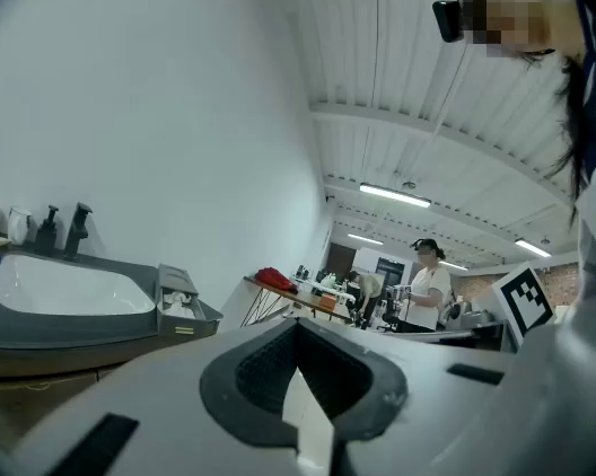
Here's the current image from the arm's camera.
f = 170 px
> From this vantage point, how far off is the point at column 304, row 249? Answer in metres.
The scene depth at the point at column 304, row 249 is 3.28 m.
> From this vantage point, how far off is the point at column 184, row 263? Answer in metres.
The scene depth at the point at column 184, row 263 is 0.84 m.
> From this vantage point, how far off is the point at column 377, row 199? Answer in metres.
The scene depth at the point at column 377, row 199 is 3.46 m.
